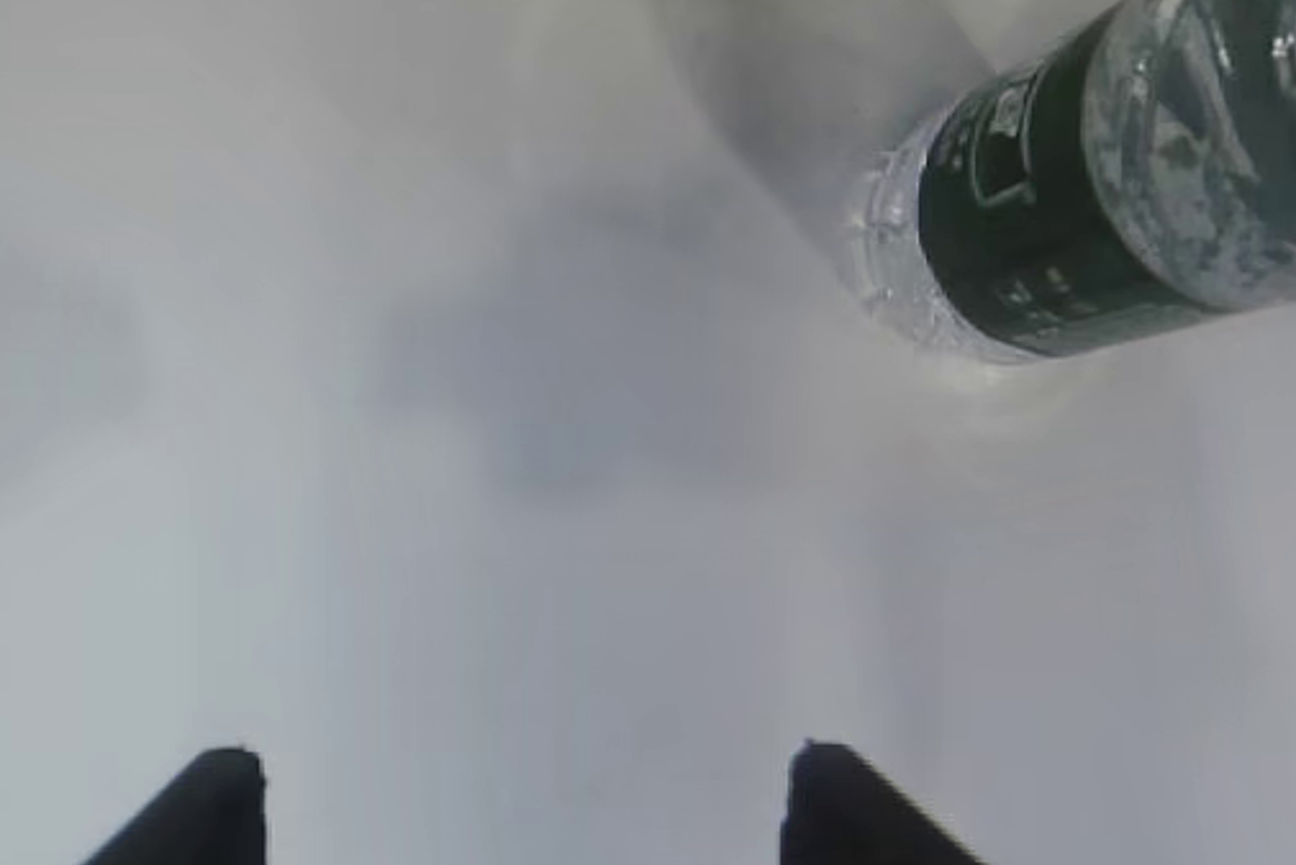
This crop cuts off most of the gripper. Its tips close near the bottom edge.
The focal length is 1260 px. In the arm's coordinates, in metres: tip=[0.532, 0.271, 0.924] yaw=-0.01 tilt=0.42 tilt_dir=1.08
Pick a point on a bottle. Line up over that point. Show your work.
Bottle: pixel (1122, 188)
Going straight down, the gripper lands at: (378, 665)
Offset right in the image ~ 0.102 m
Offset up in the image ~ 0.080 m
Image right, in the arm's axes = (cos(yaw), sin(yaw)) = (cos(-0.01), sin(-0.01)) = (1.000, -0.010)
Image up, in the arm's axes = (-sin(yaw), cos(yaw)) = (0.010, 1.000)
Move = offset right * image right + offset up * image up = 0.102 * (1.000, -0.010) + 0.080 * (0.010, 1.000) = (0.103, 0.079) m
Goal = tip + move = (0.532, 0.271) + (0.103, 0.079) = (0.635, 0.350) m
Length of the move = sqrt(0.103**2 + 0.079**2) = 0.130 m
Lined up before the move (within 0.02 m)? 0.130 >= 0.02, so no
